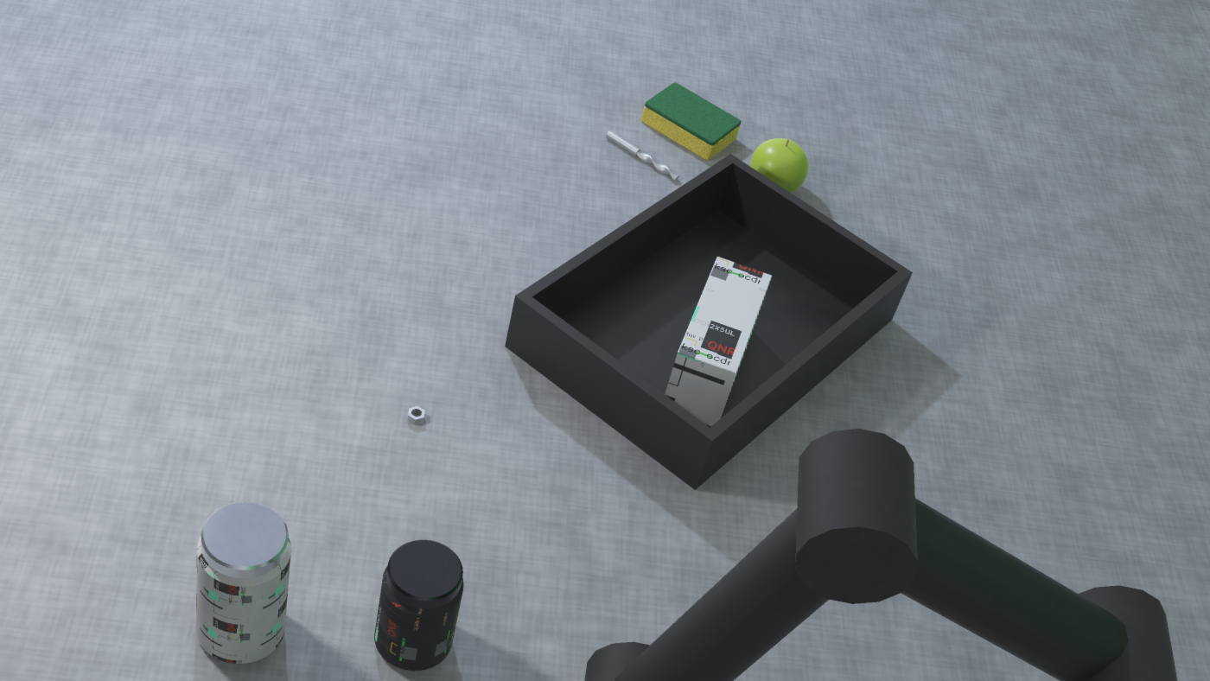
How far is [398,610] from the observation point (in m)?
1.334

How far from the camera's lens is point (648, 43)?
214.7 cm

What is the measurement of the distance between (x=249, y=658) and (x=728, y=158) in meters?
0.835

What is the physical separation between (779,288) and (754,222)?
0.097m

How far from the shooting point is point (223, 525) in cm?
129.9

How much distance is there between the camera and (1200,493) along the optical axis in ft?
5.684

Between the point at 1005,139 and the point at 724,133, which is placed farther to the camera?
the point at 1005,139

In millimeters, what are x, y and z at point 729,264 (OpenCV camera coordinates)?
(133, -81, 1720)

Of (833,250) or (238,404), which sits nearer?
(238,404)

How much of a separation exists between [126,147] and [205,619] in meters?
0.685

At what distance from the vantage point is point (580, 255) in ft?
5.596

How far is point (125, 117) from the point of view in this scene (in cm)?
184.2

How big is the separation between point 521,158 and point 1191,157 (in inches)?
37.16

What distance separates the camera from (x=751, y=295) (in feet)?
5.549

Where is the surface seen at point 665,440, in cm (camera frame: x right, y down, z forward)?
(6.0, 9.9, 159.6)

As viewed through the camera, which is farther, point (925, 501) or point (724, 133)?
point (724, 133)

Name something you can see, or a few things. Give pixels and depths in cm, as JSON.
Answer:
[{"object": "sponge", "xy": [690, 121], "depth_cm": 198.9}]

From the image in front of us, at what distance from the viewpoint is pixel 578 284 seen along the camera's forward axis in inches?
67.80
